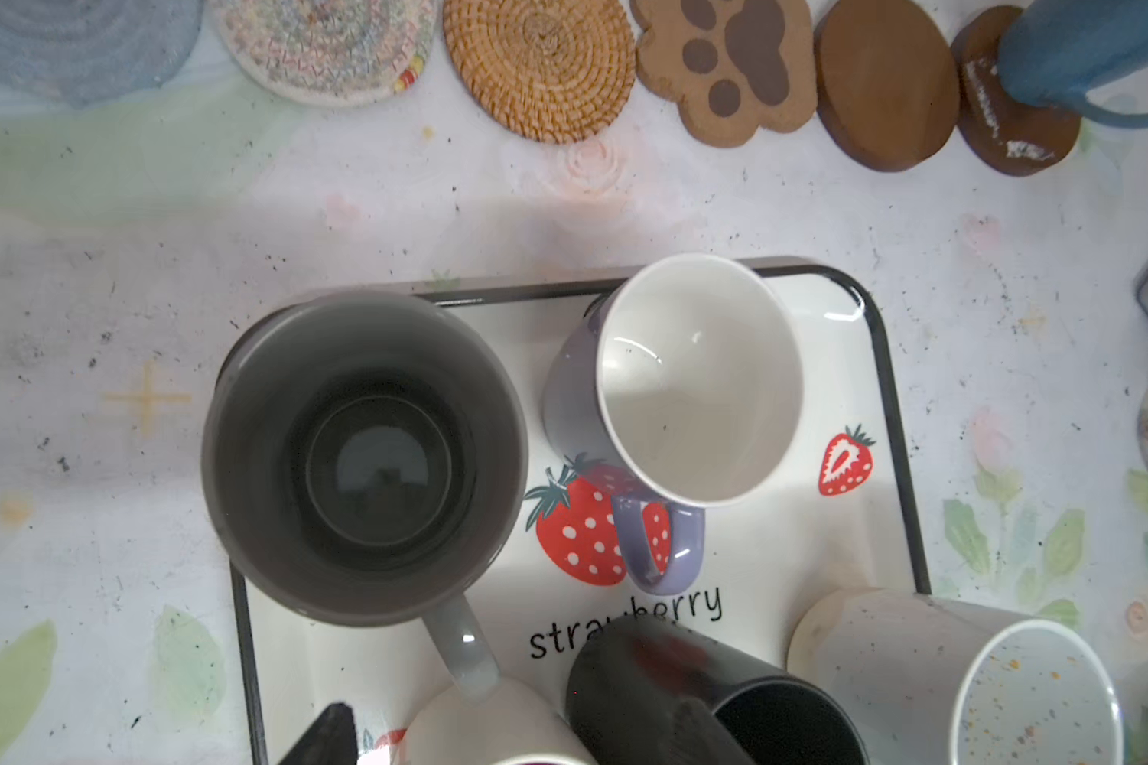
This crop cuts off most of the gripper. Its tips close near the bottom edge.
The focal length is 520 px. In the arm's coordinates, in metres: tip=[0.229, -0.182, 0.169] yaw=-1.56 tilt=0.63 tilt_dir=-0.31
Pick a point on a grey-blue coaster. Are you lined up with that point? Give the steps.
Grey-blue coaster: at (83, 51)
Going straight down, the gripper lands at: (468, 659)
Offset right in the picture ≈ -0.157 m
Offset up in the picture ≈ 0.226 m
Picture right, in the arm's axes = (cos(yaw), sin(yaw)) = (cos(-1.56), sin(-1.56)) = (0.011, -1.000)
Picture up, in the arm's axes = (-sin(yaw), cos(yaw)) = (1.000, 0.011)
Move = offset right × picture right + offset up × picture up = -0.157 × (0.011, -1.000) + 0.226 × (1.000, 0.011) = (0.224, 0.159) m
New position = tip + move = (0.229, -0.182) + (0.224, 0.159) = (0.453, -0.023) m
Length of the move = √(0.224² + 0.159²) = 0.275 m
Lined up (within 0.02 m)? 0.275 ≥ 0.02, so no
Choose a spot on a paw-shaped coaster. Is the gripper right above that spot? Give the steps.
Paw-shaped coaster: at (726, 58)
Going straight down, the gripper lands at: (468, 659)
Offset right in the picture ≈ 0.164 m
Offset up in the picture ≈ 0.285 m
Picture right, in the arm's axes = (cos(yaw), sin(yaw)) = (cos(-1.56), sin(-1.56)) = (0.011, -1.000)
Picture up, in the arm's axes = (-sin(yaw), cos(yaw)) = (1.000, 0.011)
Move = offset right × picture right + offset up × picture up = 0.164 × (0.011, -1.000) + 0.285 × (1.000, 0.011) = (0.287, -0.161) m
New position = tip + move = (0.229, -0.182) + (0.287, -0.161) = (0.516, -0.343) m
Length of the move = √(0.287² + (-0.161)²) = 0.329 m
Lined up (within 0.02 m)? 0.329 ≥ 0.02, so no
